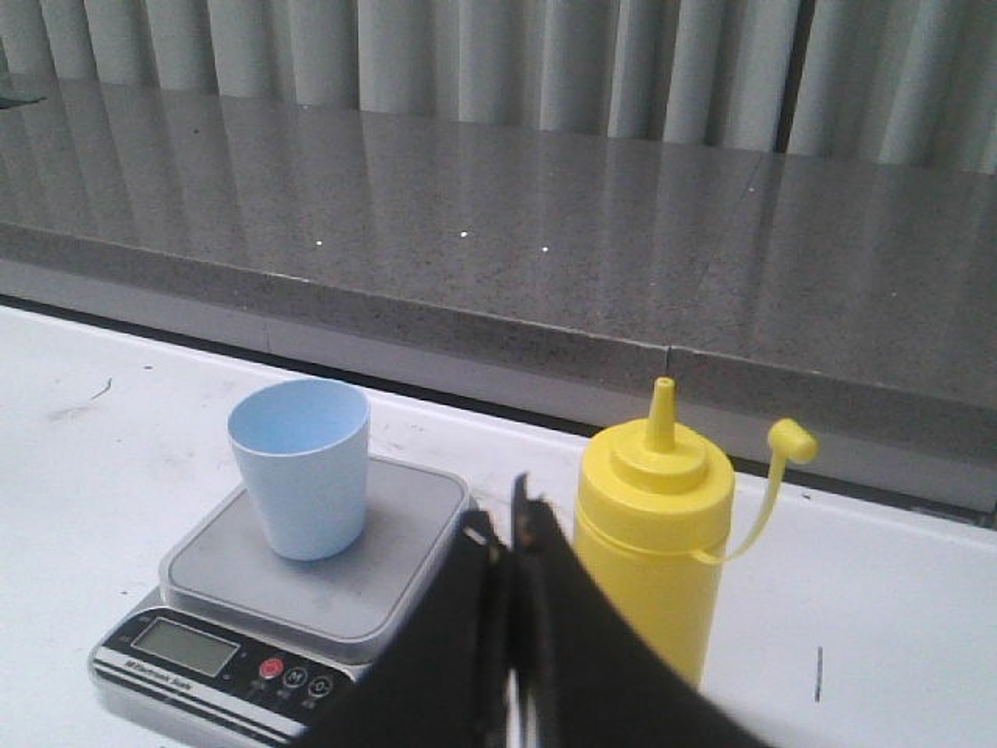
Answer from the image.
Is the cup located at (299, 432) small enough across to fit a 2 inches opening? No
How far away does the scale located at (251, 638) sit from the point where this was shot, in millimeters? 401 millimeters
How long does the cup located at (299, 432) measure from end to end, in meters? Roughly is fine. 0.10 meters
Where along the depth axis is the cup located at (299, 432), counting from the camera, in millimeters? 434 millimeters
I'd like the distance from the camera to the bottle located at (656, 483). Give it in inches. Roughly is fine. 11 inches
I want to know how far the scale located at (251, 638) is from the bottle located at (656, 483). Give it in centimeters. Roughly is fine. 24 centimeters
